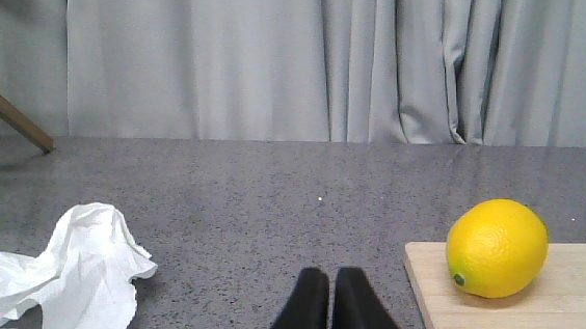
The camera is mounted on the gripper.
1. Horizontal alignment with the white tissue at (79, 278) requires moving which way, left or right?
left
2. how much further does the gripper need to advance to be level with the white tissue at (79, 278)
roughly 22.6 centimetres
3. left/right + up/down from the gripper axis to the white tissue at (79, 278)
18.0 centimetres to the left; 14.1 centimetres down
